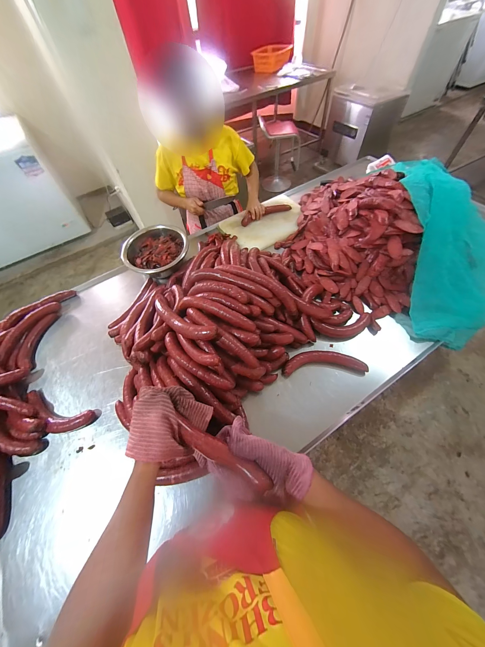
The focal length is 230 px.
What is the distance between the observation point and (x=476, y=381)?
1.57m

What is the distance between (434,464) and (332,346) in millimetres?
1167

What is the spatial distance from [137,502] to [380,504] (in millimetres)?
1340

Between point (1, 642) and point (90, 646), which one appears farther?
point (1, 642)

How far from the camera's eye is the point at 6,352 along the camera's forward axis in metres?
0.83

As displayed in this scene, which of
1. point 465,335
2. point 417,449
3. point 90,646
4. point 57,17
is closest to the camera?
point 90,646

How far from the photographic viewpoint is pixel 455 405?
151.0 centimetres

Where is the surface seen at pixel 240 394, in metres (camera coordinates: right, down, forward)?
(-0.006, 0.224, 0.726)

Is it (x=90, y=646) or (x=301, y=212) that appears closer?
(x=90, y=646)

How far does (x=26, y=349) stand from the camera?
2.880ft

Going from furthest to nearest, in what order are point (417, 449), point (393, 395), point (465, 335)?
point (393, 395), point (417, 449), point (465, 335)

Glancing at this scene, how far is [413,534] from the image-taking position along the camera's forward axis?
3.901ft

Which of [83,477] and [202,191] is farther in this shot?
[202,191]

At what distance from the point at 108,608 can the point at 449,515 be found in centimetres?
163.5

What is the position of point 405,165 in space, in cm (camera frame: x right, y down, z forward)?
(84.8, -81.9, 119.5)

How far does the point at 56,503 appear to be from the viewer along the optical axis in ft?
2.14

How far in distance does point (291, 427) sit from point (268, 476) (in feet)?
0.99

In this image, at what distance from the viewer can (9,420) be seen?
2.404 ft

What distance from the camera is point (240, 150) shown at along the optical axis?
112.7cm

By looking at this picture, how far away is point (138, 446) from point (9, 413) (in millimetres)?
614

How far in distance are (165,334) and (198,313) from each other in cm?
12.6

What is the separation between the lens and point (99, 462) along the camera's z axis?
2.314ft

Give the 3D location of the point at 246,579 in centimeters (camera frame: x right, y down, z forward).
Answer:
(0.4, 29.9, 27.0)
